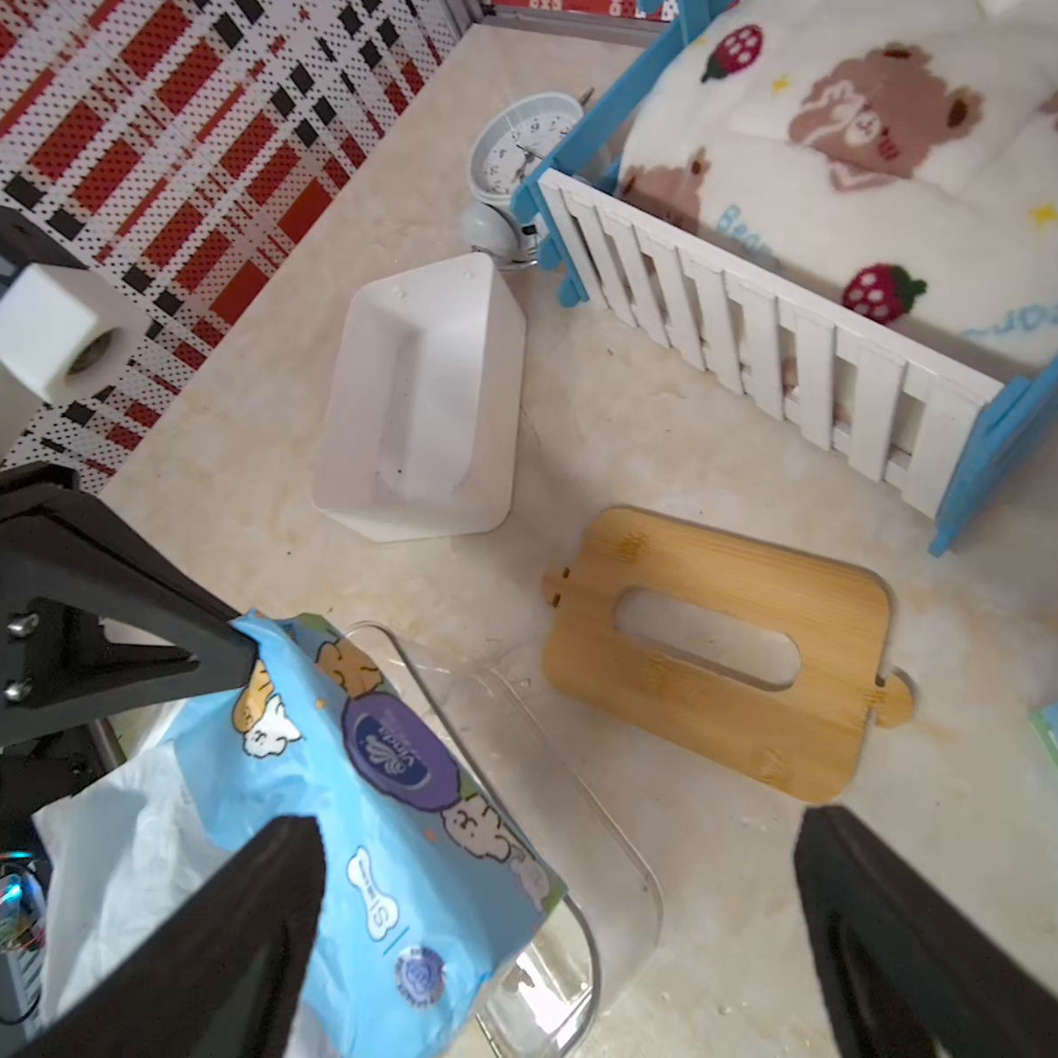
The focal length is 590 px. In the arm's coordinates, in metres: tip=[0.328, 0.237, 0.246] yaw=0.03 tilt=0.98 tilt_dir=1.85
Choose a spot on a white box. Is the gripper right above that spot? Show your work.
White box: pixel (425, 398)
Spot straight below the gripper: (719, 852)
Offset right in the picture ≈ -0.191 m
Offset up in the picture ≈ 0.298 m
Picture right, in the arm's axes = (cos(yaw), sin(yaw)) = (cos(0.03), sin(0.03)) = (1.000, 0.030)
Picture up, in the arm's axes = (-sin(yaw), cos(yaw)) = (-0.030, 1.000)
Move = offset right × picture right + offset up × picture up = -0.191 × (1.000, 0.030) + 0.298 × (-0.030, 1.000) = (-0.200, 0.292) m
New position = tip + move = (0.328, 0.237) + (-0.200, 0.292) = (0.128, 0.529) m
Distance to move = √((-0.200)² + 0.292²) = 0.354 m
Lined up (within 0.02 m)? 0.354 ≥ 0.02, so no
